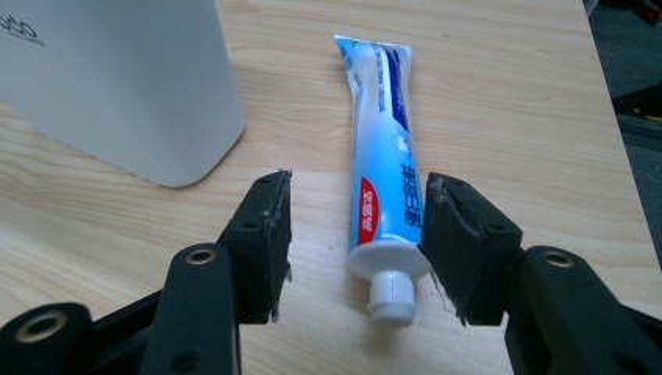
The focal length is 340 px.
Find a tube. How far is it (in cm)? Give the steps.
Pixel: (383, 157)
Endpoints: (350, 181), (417, 177)
Apparent size = sqrt((417 - 350)**2 + (181 - 177)**2) = 67 px
Actual size ~ 3.2 cm
Distance = focal length * actual size / apparent size = 340 * 3.2 / 67 = 16.2 cm
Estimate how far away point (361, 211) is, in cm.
14.5
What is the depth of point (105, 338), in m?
0.06
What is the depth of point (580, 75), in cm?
25.1
